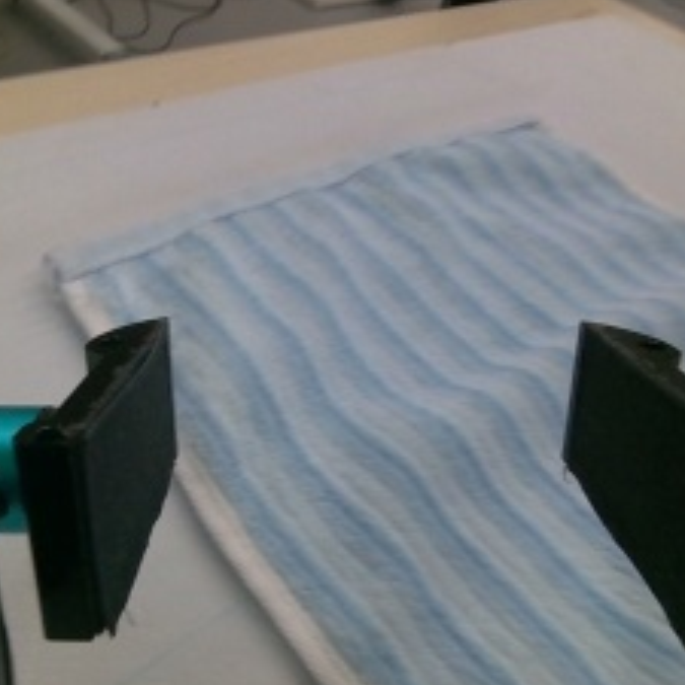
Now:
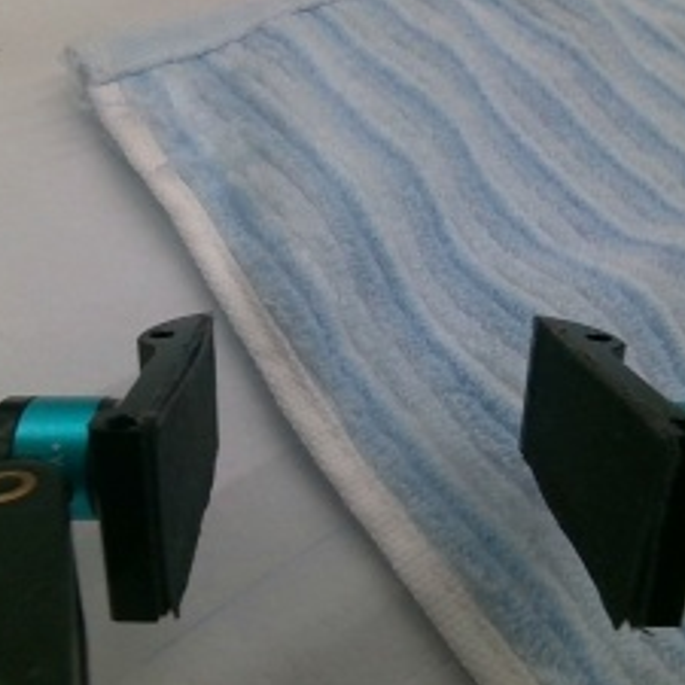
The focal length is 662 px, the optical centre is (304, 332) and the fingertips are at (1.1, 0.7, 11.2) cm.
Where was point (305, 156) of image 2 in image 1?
[219, 334]
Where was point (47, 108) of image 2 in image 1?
[28, 297]
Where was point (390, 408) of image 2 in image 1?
[277, 514]
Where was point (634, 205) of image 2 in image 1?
[459, 360]
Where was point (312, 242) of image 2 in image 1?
[222, 397]
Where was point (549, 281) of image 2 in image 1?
[392, 419]
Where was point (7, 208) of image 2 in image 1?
out of view
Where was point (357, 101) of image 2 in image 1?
[258, 290]
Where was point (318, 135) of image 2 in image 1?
[228, 317]
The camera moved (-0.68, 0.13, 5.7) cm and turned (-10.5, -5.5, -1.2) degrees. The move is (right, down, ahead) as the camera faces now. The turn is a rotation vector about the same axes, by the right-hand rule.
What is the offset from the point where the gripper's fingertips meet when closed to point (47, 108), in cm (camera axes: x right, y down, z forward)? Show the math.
Match in image 1: (28, 297)
Lens distortion: small
Without the rotation = (28, 297) rotated by (10.5, 5.5, 1.2) degrees = (96, 171)
Parallax in y = 171 - 108 = 63 px
Pixels from centre = 171 - 332 = -161 px
Depth = (focal length * move down - pixels from centre * move ahead) / parallax = (662 * 0.13 - (-161) * 5.7) / 63 = (86.06 - (-917.7)) / 63 = 1003.76 / 63 = 15.9 cm
Right of the camera = (x - centre x) * depth / focal length = (47 - 304) * 15.9 / 662 = -6.2 cm
Down from the camera = (y - centre y) * depth / focal length = (108 - 332) * 15.9 / 662 = -5.4 cm
From the fingertips = (right, down, depth) - fingertips = (-6.2, -5.4, 15.9) - (1.1, 0.7, 11.2) = (-7.3, -6.1, 4.7) cm
Between the fingers? no
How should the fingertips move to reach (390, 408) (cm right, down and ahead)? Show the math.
Match in image 1: (277, 514)
Lens distortion: small
Without the rotation = (277, 514) rotated by (10.5, 5.5, 1.2) degrees = (338, 388)
Parallax in x = 338 - 390 = -52 px
Pixels from centre = 338 - 304 = 34 px
Depth = (focal length * move right - pixels from centre * move ahead) / parallax = (662 * (-0.68) - 34 * 5.7) / (-52) = (-450.16 - 193.8) / (-52) = -643.96 / (-52) = 12.4 cm
Right of the camera = (x - centre x) * depth / focal length = (390 - 304) * 12.4 / 662 = 1.6 cm
Down from the camera = (y - centre y) * depth / focal length = (408 - 332) * 12.4 / 662 = 1.4 cm
From the fingertips = (right, down, depth) - fingertips = (1.6, 1.4, 12.4) - (1.1, 0.7, 11.2) = (0.5, 0.7, 1.2) cm
Between the fingers? maybe
